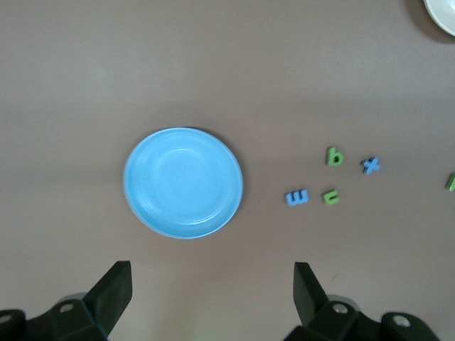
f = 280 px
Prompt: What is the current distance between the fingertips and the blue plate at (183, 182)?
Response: 33.3 centimetres

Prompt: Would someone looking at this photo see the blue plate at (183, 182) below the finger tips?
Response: no

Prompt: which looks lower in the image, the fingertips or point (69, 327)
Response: point (69, 327)

